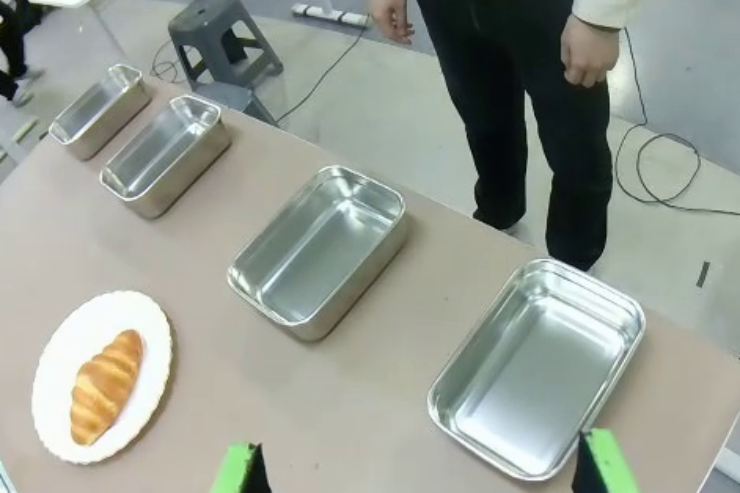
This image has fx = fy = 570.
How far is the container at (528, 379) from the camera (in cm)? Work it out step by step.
Actual span ≈ 18.5 cm
Edge pixels: (479, 454), (593, 279)
Span in the image = √((593 − 479)² + (454 − 279)²) = 209 px
Distance = focal length × actual span ÷ span in the image = 570 × 18.5 ÷ 209 = 50.5 cm
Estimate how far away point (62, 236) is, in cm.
77.8
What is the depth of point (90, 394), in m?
0.56
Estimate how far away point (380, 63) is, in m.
2.23
